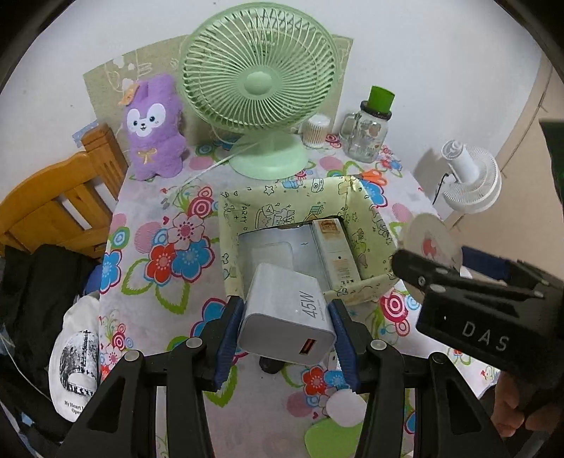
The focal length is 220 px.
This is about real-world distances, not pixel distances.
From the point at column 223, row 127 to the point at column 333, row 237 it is 24.3 centimetres.
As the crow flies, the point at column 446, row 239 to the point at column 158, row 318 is 35.7 centimetres.
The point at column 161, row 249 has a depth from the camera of 32.1 centimetres.
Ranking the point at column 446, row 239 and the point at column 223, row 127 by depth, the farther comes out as the point at column 223, row 127.
